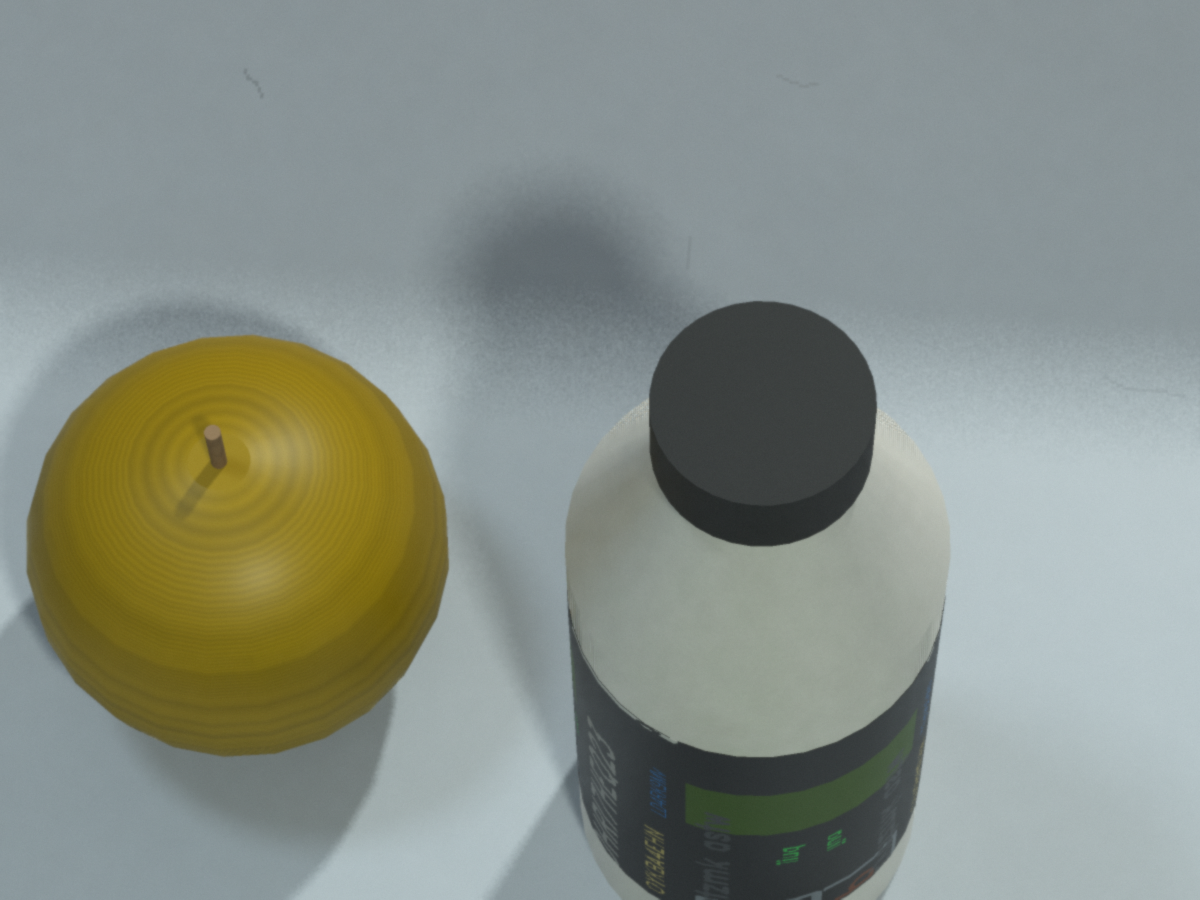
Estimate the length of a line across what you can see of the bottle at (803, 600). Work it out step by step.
Actual size ≈ 5.3 cm
Edge pixels: (567, 600), (944, 600)
Size in pixels = 944 - 567 = 377 px
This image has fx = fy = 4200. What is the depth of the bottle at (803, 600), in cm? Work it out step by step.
Depth = focal length * actual size / size in pixels = 4200 * 5.3 / 377 = 59.0 cm
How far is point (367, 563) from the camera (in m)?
0.644
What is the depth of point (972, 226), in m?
0.727
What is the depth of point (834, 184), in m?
0.731
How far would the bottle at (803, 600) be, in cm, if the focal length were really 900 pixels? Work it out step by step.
Depth = focal length * actual size / size in pixels = 900 * 5.3 / 377 = 12.7 cm
